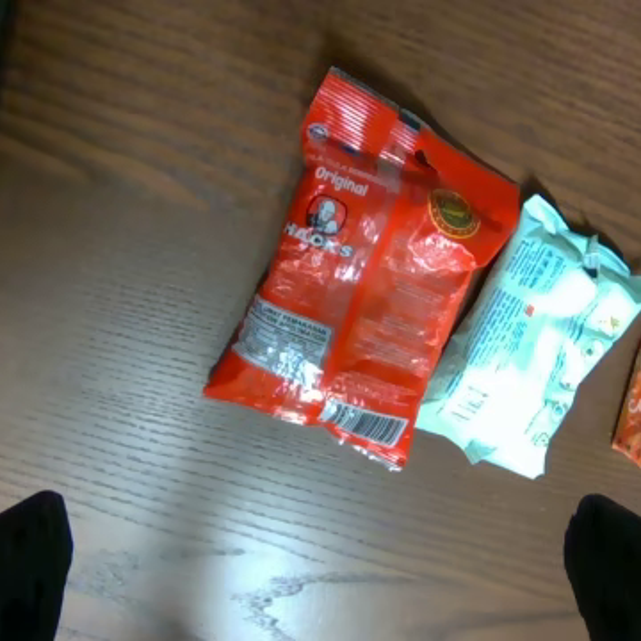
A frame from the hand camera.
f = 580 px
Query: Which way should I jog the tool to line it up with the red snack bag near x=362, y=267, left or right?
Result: Right.
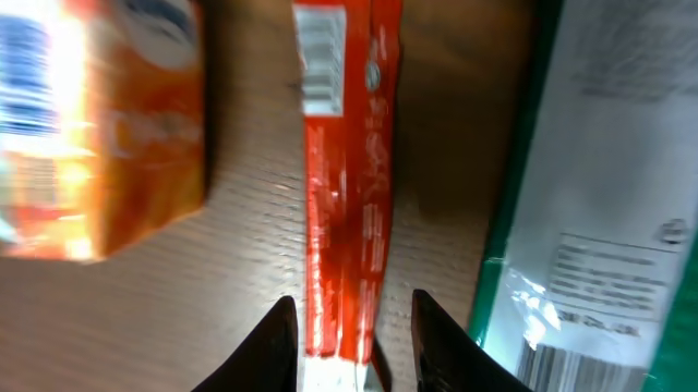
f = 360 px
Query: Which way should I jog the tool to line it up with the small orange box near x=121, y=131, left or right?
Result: Left.
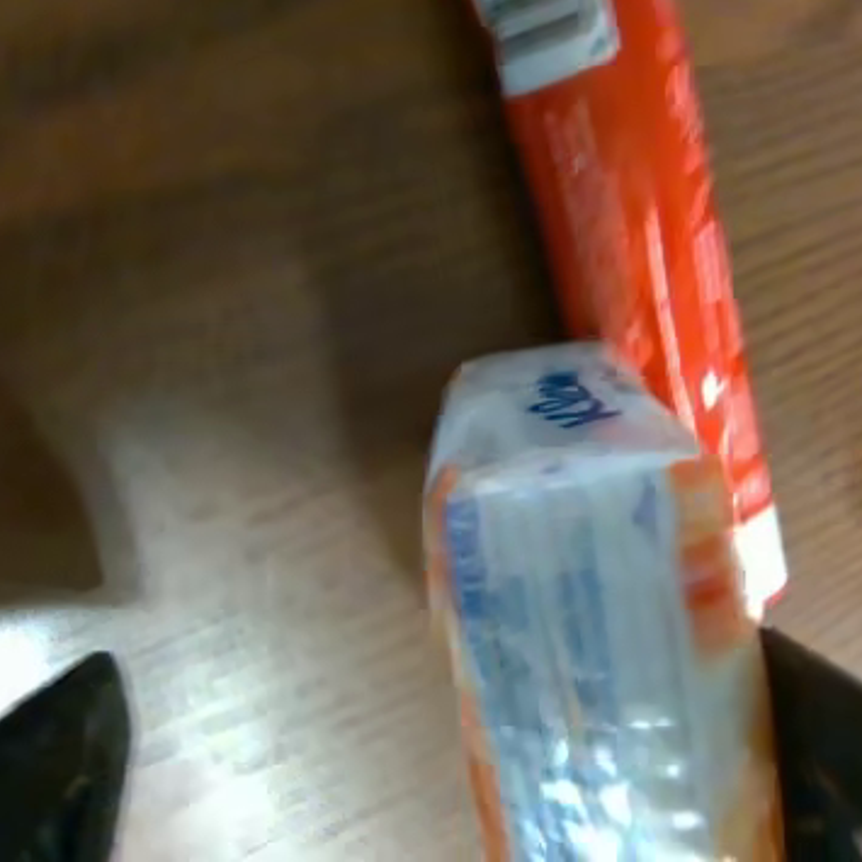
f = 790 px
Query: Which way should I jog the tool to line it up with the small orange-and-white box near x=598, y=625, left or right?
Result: Right.
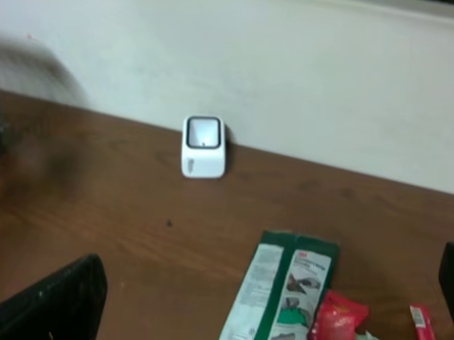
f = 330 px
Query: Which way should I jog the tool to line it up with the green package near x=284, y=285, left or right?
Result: Right.
